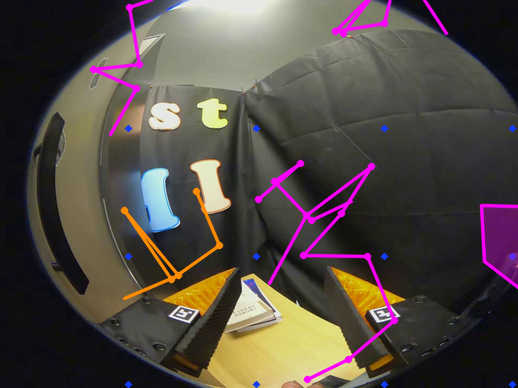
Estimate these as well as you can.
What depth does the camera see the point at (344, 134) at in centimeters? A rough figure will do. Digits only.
52

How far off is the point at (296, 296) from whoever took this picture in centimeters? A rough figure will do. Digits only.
78

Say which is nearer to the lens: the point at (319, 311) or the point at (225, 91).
point at (319, 311)

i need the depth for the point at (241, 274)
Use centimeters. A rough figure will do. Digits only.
87

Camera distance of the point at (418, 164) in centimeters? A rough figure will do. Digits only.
33

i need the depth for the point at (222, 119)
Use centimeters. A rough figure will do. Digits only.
95

